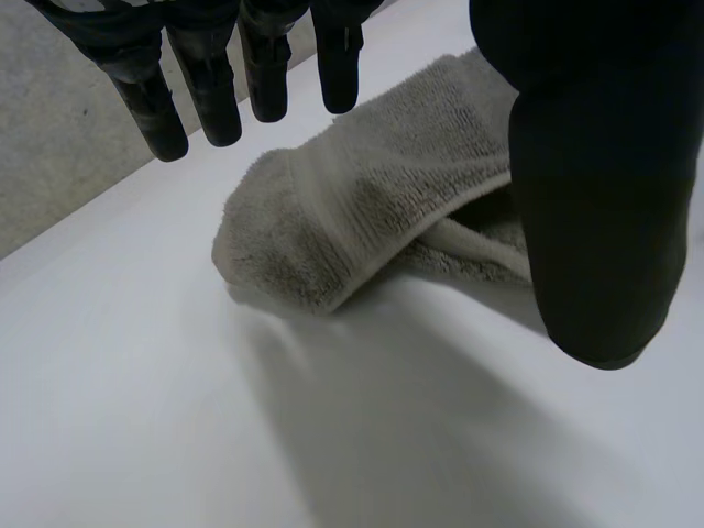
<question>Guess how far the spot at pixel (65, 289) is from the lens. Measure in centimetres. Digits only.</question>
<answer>47.5</answer>
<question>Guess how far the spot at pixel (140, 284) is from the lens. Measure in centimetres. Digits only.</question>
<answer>43.1</answer>
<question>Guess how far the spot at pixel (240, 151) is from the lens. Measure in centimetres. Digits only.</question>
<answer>55.0</answer>
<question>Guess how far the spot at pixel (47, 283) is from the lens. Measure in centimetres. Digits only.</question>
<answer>49.8</answer>
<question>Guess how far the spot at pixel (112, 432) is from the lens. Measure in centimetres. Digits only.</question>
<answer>32.2</answer>
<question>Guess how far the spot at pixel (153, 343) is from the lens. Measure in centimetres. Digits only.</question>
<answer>36.9</answer>
